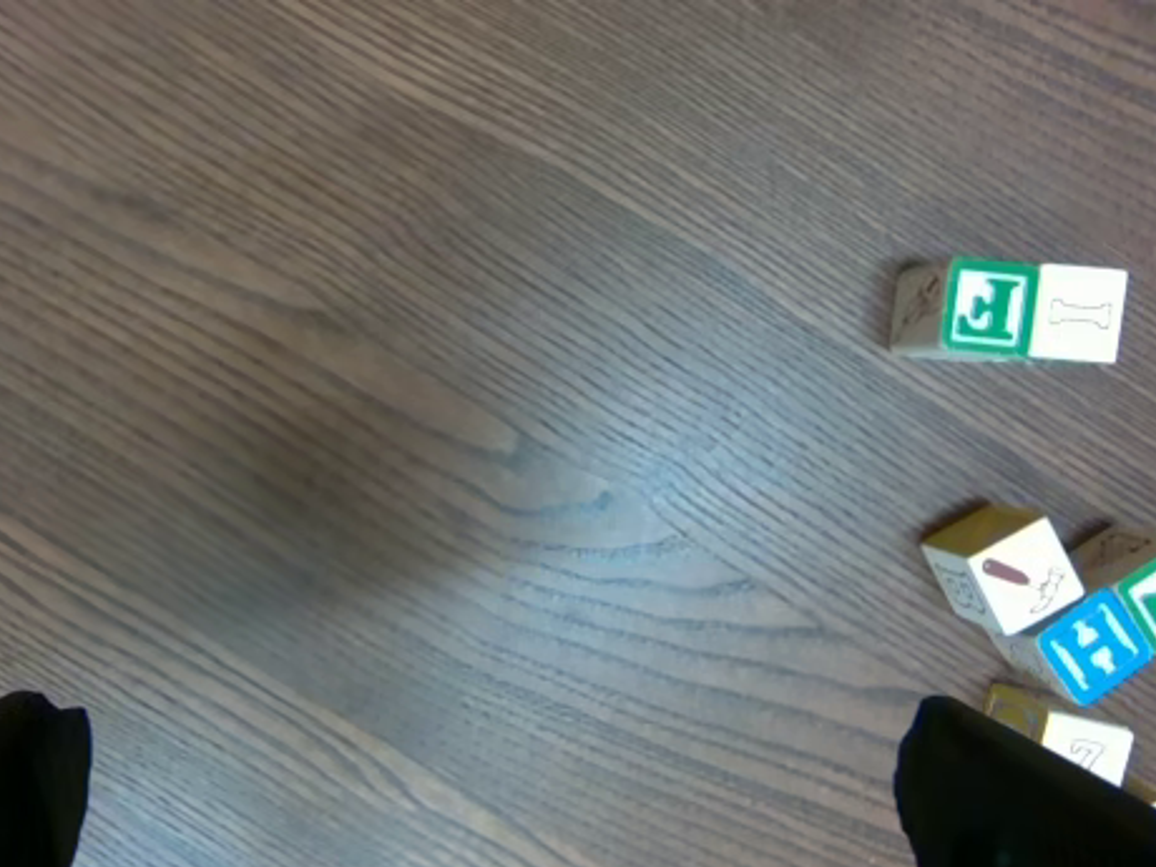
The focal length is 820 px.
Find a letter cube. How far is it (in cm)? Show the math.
Pixel: (998, 556)
Endpoints: (975, 513), (1031, 625)
Apparent span = sqrt((1031 - 975)^2 + (625 - 513)^2) = 125 px
Physical span: about 4.2 cm
Distance = focal length * physical span / apparent span = 820 * 4.2 / 125 = 27.6 cm
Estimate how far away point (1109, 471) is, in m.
0.30
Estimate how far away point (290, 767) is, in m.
0.30
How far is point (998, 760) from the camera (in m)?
0.08
